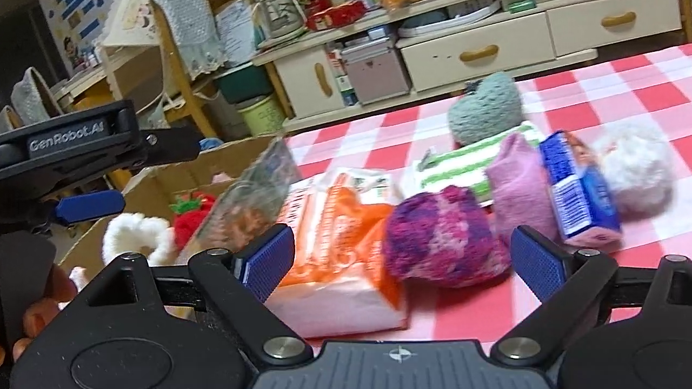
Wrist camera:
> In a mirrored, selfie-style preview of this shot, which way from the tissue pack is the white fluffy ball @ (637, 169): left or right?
left
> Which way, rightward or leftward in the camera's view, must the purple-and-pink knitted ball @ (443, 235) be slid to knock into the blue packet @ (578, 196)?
rightward
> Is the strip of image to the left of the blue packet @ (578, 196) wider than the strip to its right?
yes
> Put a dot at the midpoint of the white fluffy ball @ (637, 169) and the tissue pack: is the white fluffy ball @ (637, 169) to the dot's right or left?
right
